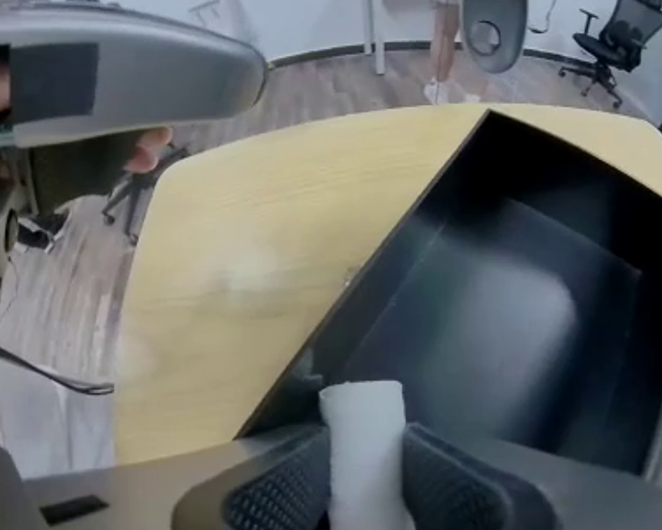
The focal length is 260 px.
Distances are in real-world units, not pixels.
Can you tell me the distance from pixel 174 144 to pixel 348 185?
232.2 centimetres

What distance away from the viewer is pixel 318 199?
187 mm

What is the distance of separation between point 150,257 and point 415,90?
2.059 meters

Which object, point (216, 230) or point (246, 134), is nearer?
point (216, 230)

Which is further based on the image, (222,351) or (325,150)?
(325,150)

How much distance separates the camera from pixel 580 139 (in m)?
0.175

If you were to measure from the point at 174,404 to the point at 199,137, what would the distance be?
2.238 meters

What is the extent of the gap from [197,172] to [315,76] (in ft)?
7.712

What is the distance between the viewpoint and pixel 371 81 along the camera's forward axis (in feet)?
6.008

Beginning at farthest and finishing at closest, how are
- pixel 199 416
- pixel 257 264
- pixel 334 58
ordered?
1. pixel 334 58
2. pixel 257 264
3. pixel 199 416

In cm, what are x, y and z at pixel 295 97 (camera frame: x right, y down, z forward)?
(-28.9, -127.8, 190.7)

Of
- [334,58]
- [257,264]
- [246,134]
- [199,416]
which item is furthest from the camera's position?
[334,58]

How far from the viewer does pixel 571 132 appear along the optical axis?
0.180m

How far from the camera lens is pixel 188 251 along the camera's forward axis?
0.191 meters

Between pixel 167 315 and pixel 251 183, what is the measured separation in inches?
4.55

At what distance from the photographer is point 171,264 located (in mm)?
190

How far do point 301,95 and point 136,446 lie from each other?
2.265 meters

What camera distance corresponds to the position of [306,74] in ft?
6.865

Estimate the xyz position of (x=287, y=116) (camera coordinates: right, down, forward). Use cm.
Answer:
(-31.9, -103.0, 176.9)

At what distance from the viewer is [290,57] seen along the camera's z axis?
2239 mm

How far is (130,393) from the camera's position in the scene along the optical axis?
0.148 m

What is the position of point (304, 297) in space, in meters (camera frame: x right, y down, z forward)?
(-0.015, 0.019, 0.154)

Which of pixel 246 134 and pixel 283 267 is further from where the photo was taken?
pixel 246 134
